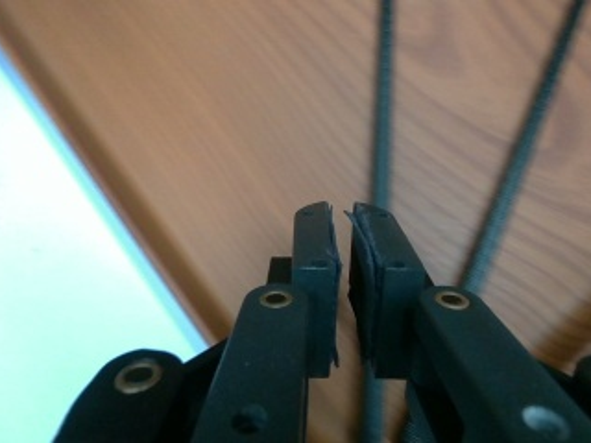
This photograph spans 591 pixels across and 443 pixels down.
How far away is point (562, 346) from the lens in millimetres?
115

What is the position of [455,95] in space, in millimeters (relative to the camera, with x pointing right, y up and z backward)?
(55, 44, -137)

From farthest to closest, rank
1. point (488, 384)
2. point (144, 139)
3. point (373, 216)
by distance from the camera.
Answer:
1. point (144, 139)
2. point (373, 216)
3. point (488, 384)

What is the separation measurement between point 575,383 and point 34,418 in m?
0.14

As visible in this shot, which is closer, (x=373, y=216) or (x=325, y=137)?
(x=373, y=216)

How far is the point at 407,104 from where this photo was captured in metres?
0.14

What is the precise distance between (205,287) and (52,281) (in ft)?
0.16

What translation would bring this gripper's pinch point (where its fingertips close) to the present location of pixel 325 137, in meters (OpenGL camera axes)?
(-0.001, 0.035, -0.023)

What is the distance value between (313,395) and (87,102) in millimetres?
124

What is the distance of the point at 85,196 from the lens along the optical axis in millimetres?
135

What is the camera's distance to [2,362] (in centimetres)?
12.4

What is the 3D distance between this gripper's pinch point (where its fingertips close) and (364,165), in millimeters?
34

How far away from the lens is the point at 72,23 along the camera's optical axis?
15.1cm

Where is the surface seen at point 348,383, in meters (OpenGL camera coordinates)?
(0.015, -0.047, -0.116)

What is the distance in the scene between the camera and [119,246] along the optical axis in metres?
0.13

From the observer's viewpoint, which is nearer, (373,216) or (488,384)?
(488,384)

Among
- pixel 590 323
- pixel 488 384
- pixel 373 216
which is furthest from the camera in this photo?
pixel 590 323

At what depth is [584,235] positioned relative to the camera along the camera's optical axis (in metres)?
0.12

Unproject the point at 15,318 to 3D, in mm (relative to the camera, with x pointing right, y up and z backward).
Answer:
(-87, -30, -127)

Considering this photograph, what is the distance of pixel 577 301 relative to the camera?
0.389 feet

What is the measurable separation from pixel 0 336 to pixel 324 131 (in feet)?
0.40

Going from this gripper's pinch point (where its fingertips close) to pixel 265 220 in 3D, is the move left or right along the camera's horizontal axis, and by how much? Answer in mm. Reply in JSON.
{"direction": "left", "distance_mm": 21}

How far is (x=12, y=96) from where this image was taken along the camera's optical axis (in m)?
0.15

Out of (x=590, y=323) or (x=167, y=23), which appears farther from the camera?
(x=167, y=23)

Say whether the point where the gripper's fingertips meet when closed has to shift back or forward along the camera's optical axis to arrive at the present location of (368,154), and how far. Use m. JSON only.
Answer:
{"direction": "forward", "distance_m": 0.021}

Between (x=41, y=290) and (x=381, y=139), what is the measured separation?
0.394 feet

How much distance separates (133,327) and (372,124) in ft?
0.33
